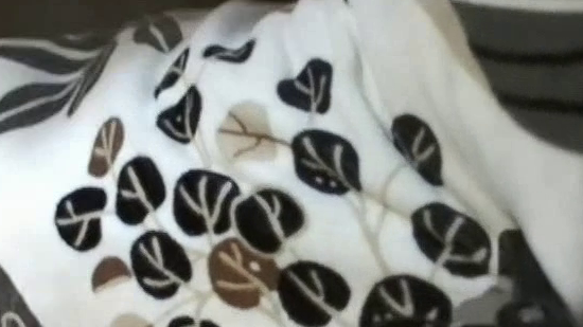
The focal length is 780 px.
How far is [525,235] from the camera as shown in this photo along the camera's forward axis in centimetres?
15.2

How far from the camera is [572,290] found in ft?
0.465

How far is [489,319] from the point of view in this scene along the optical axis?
13.1cm

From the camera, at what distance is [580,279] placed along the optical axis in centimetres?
13.4
